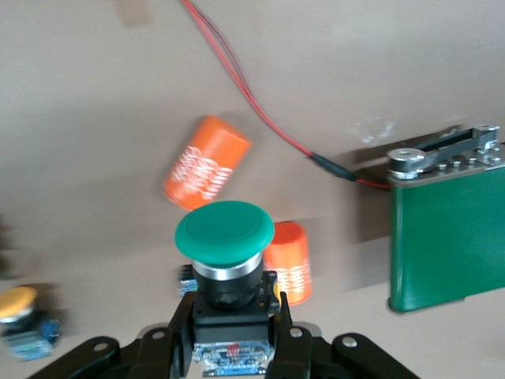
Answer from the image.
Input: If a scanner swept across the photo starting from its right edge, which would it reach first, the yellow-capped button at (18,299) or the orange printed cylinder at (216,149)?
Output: The orange printed cylinder
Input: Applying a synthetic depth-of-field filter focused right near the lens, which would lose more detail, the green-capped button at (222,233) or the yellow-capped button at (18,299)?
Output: The yellow-capped button
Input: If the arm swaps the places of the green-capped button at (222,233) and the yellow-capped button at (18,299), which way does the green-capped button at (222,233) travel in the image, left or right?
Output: Left
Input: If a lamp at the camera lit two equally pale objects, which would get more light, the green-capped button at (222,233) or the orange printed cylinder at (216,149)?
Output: The green-capped button
